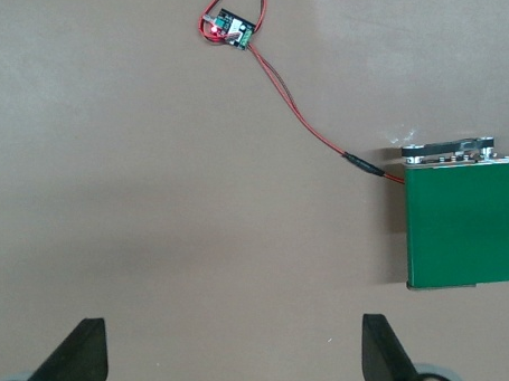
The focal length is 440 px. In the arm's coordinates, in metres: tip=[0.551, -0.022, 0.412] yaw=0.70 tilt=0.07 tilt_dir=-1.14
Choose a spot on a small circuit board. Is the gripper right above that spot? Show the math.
Small circuit board: pixel (239, 29)
Going straight down, the gripper lands at: (262, 161)
Gap right in the picture ≈ -0.024 m
Gap up in the picture ≈ 0.170 m
Picture right, in the arm's axes = (cos(yaw), sin(yaw)) = (cos(0.70), sin(0.70)) = (0.765, 0.644)
Picture up, in the arm's axes = (-sin(yaw), cos(yaw)) = (-0.644, 0.765)
Move = gap right × picture right + gap up × picture up = -0.024 × (0.765, 0.644) + 0.170 × (-0.644, 0.765) = (-0.128, 0.115) m
New position = tip + move = (0.551, -0.022) + (-0.128, 0.115) = (0.423, 0.093) m
Distance to move = √((-0.128)² + 0.115²) = 0.172 m
Lined up (within 0.02 m)? 0.172 ≥ 0.02, so no
